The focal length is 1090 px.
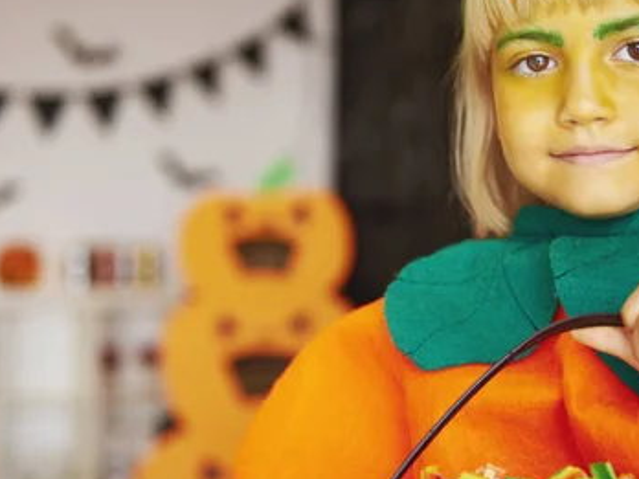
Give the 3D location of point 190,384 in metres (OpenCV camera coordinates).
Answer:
(-0.36, 0.40, 3.03)

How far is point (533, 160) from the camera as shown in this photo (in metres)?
0.75

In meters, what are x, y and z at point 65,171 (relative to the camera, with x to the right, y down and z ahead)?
(-1.00, -0.27, 4.39)

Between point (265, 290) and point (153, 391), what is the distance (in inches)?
58.4

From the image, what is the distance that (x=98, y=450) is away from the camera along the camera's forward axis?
4279 millimetres

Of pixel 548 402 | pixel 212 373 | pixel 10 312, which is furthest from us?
pixel 10 312

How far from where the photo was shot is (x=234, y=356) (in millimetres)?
3092

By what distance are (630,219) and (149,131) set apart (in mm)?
3852

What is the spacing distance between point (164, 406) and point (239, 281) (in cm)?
150

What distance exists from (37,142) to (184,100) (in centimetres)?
60

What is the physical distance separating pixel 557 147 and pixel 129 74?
3.86 meters

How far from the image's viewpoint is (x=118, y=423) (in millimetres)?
4444

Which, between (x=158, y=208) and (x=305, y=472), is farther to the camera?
(x=158, y=208)

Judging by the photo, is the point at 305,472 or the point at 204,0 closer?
the point at 305,472

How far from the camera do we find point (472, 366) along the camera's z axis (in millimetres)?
753

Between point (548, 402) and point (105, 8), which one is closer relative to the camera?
point (548, 402)

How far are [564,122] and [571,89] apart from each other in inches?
0.9

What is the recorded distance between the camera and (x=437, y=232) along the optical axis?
2.62 m

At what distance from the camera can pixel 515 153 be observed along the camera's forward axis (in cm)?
76

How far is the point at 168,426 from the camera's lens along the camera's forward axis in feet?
10.5

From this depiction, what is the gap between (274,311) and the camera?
10.3 ft

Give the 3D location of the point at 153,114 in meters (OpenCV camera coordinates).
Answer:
(-0.67, -0.51, 4.46)

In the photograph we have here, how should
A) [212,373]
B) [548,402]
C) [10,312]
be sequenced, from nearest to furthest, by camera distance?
[548,402] < [212,373] < [10,312]
